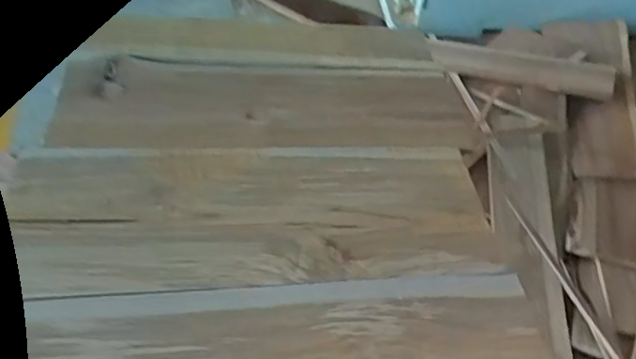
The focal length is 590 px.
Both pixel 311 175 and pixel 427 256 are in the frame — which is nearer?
pixel 427 256

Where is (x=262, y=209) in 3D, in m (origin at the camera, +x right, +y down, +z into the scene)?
(-0.061, 0.032, 0.639)

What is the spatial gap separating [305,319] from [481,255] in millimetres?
203

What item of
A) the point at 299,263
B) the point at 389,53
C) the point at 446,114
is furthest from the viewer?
the point at 389,53

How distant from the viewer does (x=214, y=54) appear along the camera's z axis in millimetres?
839

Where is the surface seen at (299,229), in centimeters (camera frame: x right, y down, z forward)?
(-1.9, 5.3, 61.9)

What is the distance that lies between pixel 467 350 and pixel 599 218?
570mm

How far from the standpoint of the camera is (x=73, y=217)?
609 millimetres

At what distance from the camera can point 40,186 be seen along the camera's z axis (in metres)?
0.632

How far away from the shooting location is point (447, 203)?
66.4 cm

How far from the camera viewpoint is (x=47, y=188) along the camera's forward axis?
631 mm

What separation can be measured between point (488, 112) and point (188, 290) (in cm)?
76.5

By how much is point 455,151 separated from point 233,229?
300 millimetres

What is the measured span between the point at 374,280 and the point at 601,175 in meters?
0.650

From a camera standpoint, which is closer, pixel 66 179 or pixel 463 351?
pixel 463 351

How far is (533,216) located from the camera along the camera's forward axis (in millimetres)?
961

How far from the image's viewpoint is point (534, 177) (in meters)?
1.006

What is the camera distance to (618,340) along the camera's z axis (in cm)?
86.5

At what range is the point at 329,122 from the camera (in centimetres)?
73.9

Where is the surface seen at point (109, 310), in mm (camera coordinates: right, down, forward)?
(-189, 119, 531)

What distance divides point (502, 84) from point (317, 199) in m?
0.675

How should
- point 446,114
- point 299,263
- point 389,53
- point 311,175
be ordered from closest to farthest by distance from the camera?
point 299,263 < point 311,175 < point 446,114 < point 389,53

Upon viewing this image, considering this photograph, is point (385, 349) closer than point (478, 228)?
Yes
